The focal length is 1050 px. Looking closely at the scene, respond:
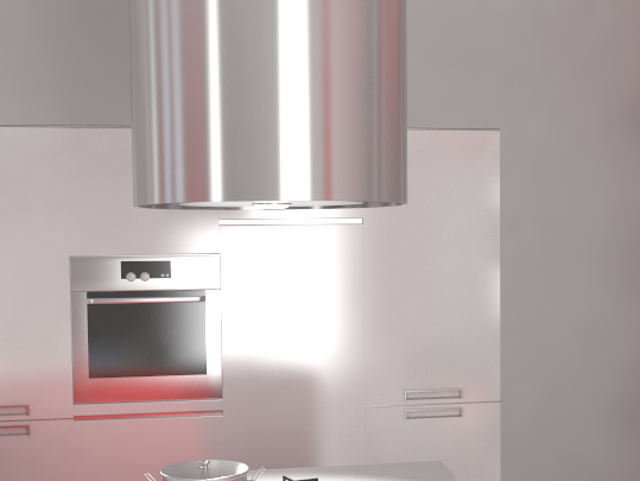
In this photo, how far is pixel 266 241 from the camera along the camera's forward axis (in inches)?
171

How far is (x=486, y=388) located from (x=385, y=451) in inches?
20.3

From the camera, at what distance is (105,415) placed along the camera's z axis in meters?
4.26

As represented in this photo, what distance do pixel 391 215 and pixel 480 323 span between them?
607 mm

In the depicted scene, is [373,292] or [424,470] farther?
[373,292]

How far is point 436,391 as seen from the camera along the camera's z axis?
14.7 ft

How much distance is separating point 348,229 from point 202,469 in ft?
7.53

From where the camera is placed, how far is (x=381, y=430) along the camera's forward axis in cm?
443

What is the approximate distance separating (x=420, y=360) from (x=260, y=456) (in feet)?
2.59

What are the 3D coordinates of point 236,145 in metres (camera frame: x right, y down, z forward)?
(-0.17, -0.20, 2.20)

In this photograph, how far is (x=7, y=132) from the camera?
419cm

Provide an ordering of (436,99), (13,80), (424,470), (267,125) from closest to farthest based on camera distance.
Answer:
(267,125), (424,470), (13,80), (436,99)

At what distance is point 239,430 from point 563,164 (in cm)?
180

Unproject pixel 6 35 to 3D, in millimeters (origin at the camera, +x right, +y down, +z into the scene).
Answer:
(-1224, -800, 4193)

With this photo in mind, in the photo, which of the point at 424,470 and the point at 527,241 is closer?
the point at 424,470

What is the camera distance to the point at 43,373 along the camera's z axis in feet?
13.8

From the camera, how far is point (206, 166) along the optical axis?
2.21 meters

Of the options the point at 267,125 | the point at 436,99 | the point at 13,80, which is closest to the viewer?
the point at 267,125

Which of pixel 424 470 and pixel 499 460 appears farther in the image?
pixel 499 460

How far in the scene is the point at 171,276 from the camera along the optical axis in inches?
169

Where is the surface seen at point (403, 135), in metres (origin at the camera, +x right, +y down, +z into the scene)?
(0.19, -0.24, 2.41)

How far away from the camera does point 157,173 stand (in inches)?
90.4

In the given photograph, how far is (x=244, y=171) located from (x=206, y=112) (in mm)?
148
